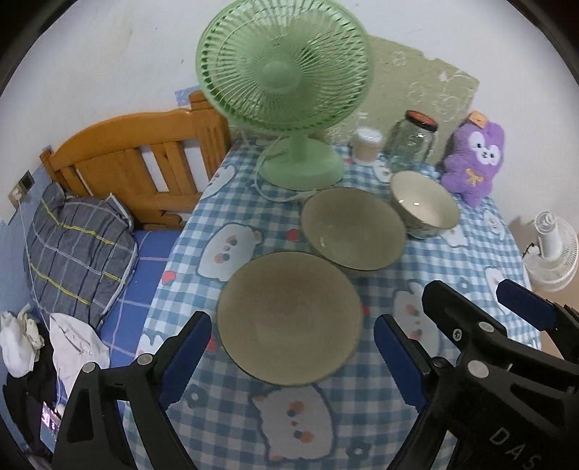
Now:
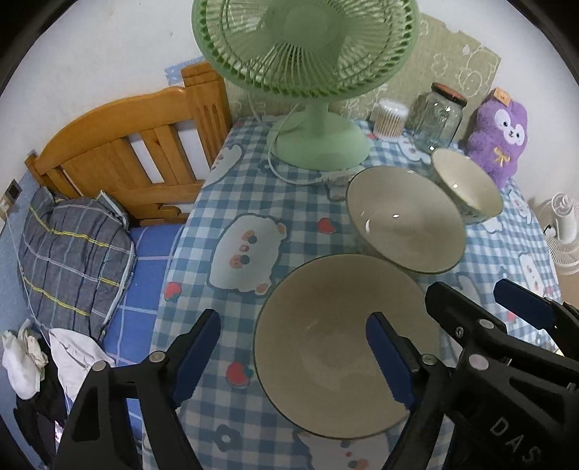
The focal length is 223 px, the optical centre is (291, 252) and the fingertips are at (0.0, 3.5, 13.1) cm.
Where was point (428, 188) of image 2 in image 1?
[376, 206]
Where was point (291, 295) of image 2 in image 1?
[245, 281]
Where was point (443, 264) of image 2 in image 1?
[378, 266]
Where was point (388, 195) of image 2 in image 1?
[342, 211]
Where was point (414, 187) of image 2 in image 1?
[363, 205]
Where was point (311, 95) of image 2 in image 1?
[287, 129]
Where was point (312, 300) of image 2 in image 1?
[263, 285]
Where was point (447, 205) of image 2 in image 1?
[392, 220]
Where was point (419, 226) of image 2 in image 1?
[364, 236]
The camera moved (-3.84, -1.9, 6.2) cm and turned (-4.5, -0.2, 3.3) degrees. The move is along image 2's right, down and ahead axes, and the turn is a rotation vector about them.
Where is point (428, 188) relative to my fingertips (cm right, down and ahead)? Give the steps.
Match in image 1: (376, 206)
Lens distortion: too large to triangulate
Depth by eye ~ 20.1 cm
Right of the camera ~ 14.8 cm
Down from the camera ~ -6.9 cm
Offset = (right, down, depth) - fingertips = (14.8, -6.9, 20.1) - (0.0, 3.5, 13.1) = (14.8, -10.4, 7.0) cm
Between the fingers? no
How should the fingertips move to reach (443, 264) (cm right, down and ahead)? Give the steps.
Match in image 1: (378, 266)
Lens distortion: too large to triangulate
Depth by eye ~ 15.9 cm
Right of the camera ~ 13.0 cm
Down from the camera ~ 1.0 cm
Offset = (right, down, depth) - fingertips = (13.0, 1.0, 15.9) - (0.0, 3.5, 13.1) = (13.0, -2.5, 2.8) cm
Between the fingers? no
